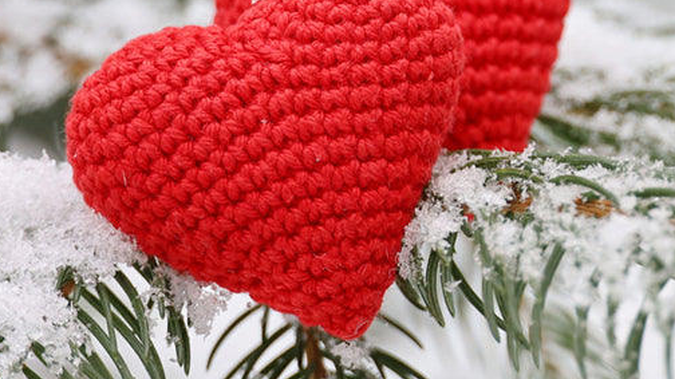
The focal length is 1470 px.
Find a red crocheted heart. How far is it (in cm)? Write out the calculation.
Position in the image: (277, 141)
Opposite edges: (98, 210), (462, 68)
Size in pixels = √((462 - 98)² + (210 - 68)²) = 391 px
Real size ≈ 5.8 cm
Distance from the camera = focal length · real size / size in pixels = 1470 · 5.8 / 391 = 21.8 cm
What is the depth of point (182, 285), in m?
0.228
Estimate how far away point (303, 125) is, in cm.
21.7
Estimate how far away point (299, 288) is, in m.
0.219
